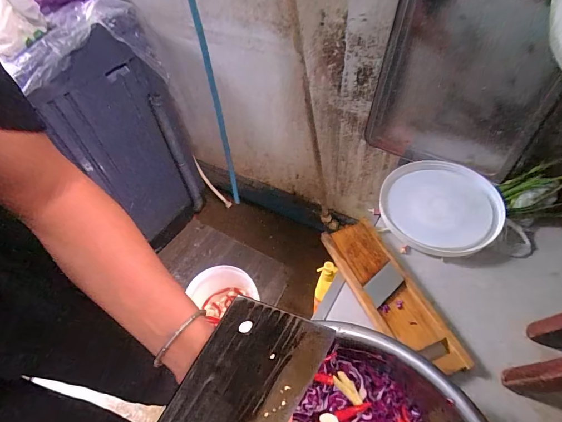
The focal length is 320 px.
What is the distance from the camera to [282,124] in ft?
3.382

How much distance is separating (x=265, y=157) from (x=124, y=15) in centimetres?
59.6

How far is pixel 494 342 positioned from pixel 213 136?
108.1 cm

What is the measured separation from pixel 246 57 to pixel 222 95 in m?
0.210

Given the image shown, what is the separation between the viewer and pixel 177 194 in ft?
4.120

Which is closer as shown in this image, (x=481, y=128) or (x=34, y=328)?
(x=34, y=328)

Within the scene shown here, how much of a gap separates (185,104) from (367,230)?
81.6 cm

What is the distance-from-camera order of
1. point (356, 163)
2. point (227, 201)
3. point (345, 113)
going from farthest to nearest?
point (227, 201) > point (356, 163) > point (345, 113)

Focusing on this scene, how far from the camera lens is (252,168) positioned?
4.188 feet

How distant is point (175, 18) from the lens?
934 mm

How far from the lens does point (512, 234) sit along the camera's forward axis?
60.8 centimetres

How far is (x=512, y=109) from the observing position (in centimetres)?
63.2

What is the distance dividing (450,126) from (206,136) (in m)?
0.882

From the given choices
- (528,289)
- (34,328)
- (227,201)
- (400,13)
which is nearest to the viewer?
(34,328)

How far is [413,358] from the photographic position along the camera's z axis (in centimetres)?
39.0

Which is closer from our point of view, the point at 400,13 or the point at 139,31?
the point at 400,13

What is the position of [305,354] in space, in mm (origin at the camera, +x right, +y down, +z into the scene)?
(19, 111, 244)

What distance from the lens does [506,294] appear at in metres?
0.562

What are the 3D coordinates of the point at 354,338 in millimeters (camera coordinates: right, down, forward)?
(96, 168, 417)

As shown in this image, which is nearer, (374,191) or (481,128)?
(481,128)

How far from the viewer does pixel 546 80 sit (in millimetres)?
574

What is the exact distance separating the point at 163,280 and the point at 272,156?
2.998 feet

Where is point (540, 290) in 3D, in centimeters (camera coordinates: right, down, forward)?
(45.7, 14.1, 55.7)
